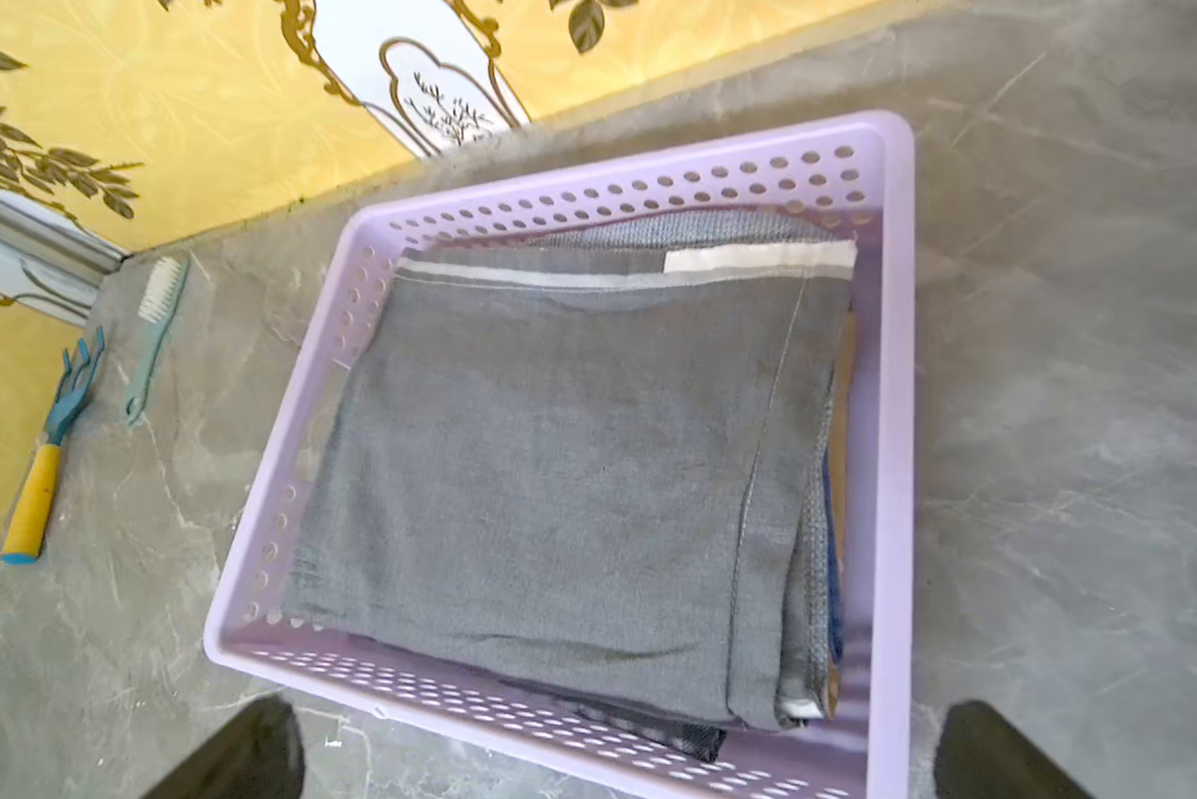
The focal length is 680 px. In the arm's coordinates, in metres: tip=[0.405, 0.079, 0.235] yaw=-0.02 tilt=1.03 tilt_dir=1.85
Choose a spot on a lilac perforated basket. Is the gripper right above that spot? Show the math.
Lilac perforated basket: at (831, 771)
Going straight down, the gripper lands at: (862, 744)
Gap right in the picture ≈ -0.013 m
Gap up in the picture ≈ -0.008 m
Picture right, in the arm's axes = (cos(yaw), sin(yaw)) = (cos(-0.02), sin(-0.02)) = (1.000, -0.020)
Picture up, in the arm's axes = (-sin(yaw), cos(yaw)) = (0.020, 1.000)
Move = gap right × picture right + gap up × picture up = -0.013 × (1.000, -0.020) + (-0.008) × (0.020, 1.000) = (-0.013, -0.008) m
Goal = tip + move = (0.405, 0.079) + (-0.013, -0.008) = (0.392, 0.071) m
Distance to move = √((-0.013)² + (-0.008)²) = 0.015 m
Lined up (within 0.02 m)? 0.015 < 0.02, so yes
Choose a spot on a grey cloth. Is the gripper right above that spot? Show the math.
Grey cloth: at (568, 484)
Going straight down, the gripper lands at: (862, 744)
Gap right in the picture ≈ -0.100 m
Gap up in the picture ≈ 0.095 m
Picture right, in the arm's axes = (cos(yaw), sin(yaw)) = (cos(-0.02), sin(-0.02)) = (1.000, -0.020)
Picture up, in the arm's axes = (-sin(yaw), cos(yaw)) = (0.020, 1.000)
Move = gap right × picture right + gap up × picture up = -0.100 × (1.000, -0.020) + 0.095 × (0.020, 1.000) = (-0.098, 0.097) m
Goal = tip + move = (0.405, 0.079) + (-0.098, 0.097) = (0.307, 0.176) m
Distance to move = √((-0.098)² + 0.097²) = 0.138 m
Lined up (within 0.02 m)? 0.138 ≥ 0.02, so no
